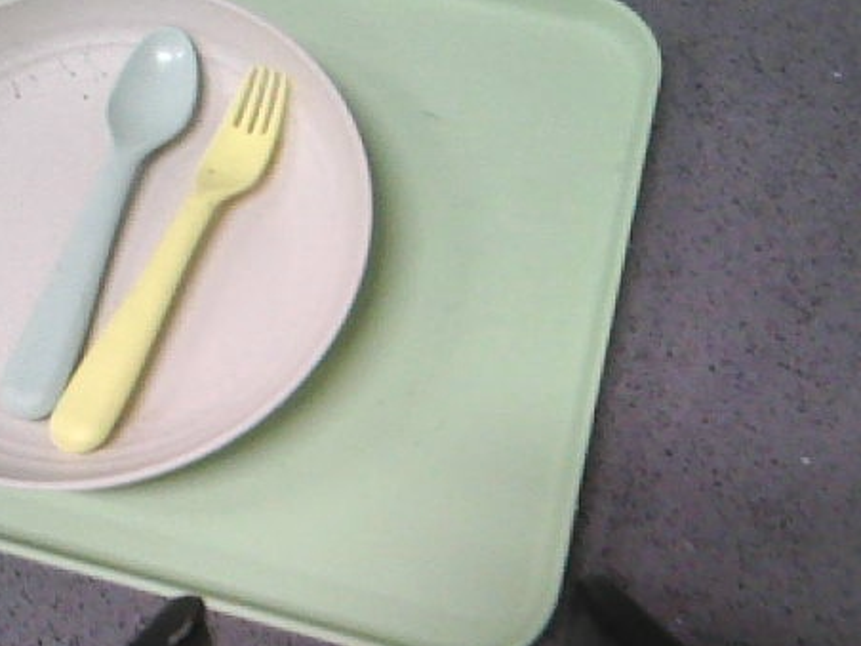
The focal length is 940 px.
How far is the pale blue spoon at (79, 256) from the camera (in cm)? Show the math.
Real size ≈ 16.0 cm
Endpoints: (8, 409), (184, 35)
Apparent size = √((184 - 8)² + (409 - 35)²) = 413 px
Depth = focal length · real size / apparent size = 940 · 16.0 / 413 = 36.4 cm
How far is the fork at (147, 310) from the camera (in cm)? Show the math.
Real size ≈ 16.3 cm
Endpoints: (66, 451), (285, 74)
Apparent size = √((285 - 66)² + (451 - 74)²) = 436 px
Depth = focal length · real size / apparent size = 940 · 16.3 / 436 = 35.1 cm
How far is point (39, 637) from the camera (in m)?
0.31
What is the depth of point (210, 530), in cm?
31.5
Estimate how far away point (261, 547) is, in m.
0.31
